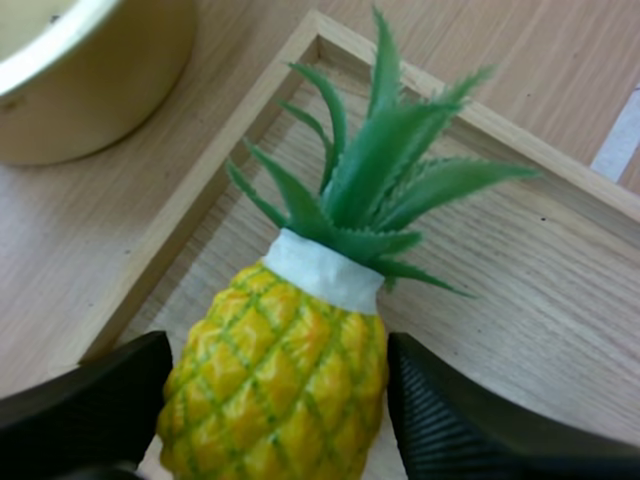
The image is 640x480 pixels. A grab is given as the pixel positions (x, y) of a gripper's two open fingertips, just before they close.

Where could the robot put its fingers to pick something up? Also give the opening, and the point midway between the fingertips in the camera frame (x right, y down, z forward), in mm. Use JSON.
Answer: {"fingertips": [[416, 244], [419, 318]], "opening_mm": 26, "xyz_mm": [33, 13, 136]}

